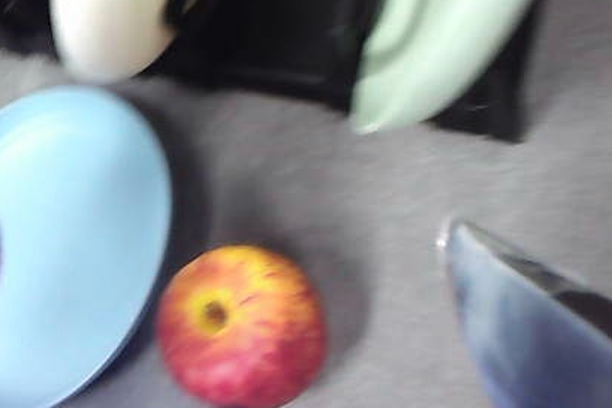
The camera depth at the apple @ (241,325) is 0.278 m.
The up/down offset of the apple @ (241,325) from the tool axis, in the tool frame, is 0.112 m down.
